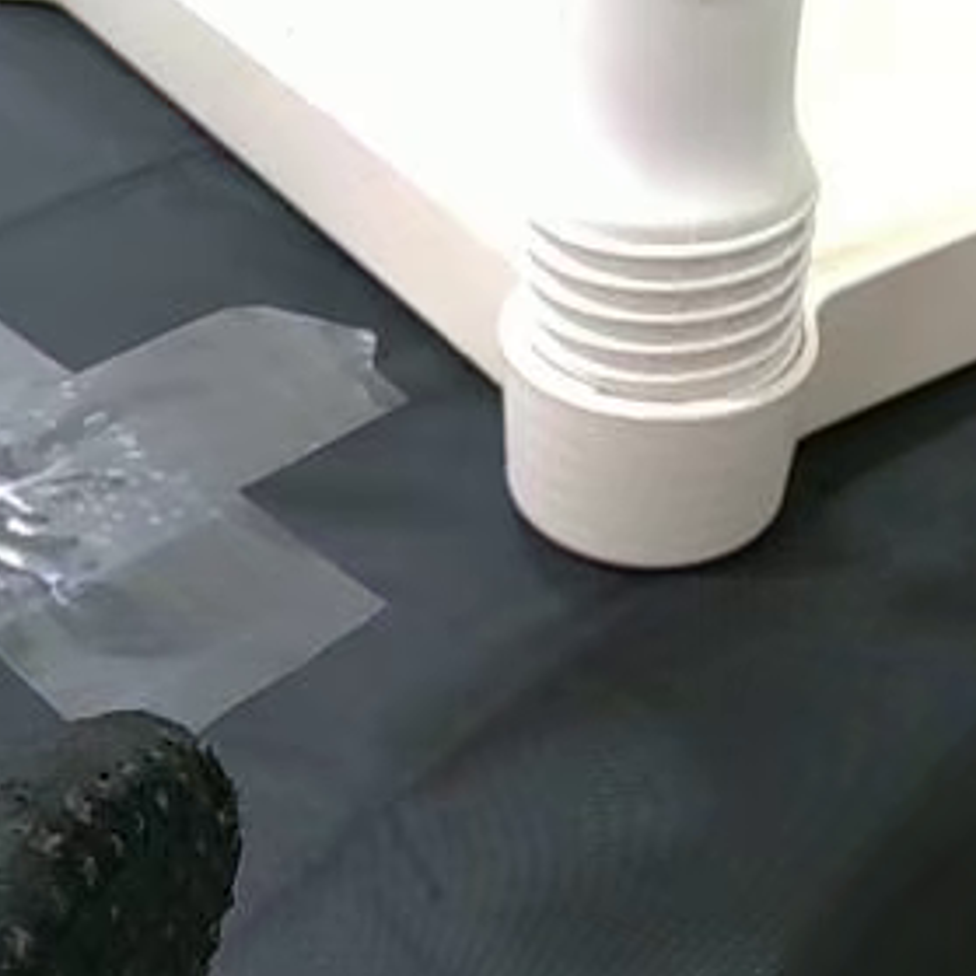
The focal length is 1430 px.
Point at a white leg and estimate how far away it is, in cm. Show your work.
Location: (655, 327)
Endpoints: (544, 175), (813, 182)
Size in pixels = sqrt((813 - 544)^2 + (182 - 175)^2) = 269 px
True size ≈ 4.3 cm
Distance = focal length * true size / size in pixels = 1430 * 4.3 / 269 = 22.9 cm
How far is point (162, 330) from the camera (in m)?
0.293
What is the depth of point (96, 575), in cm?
24.1
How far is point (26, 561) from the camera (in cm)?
24.3
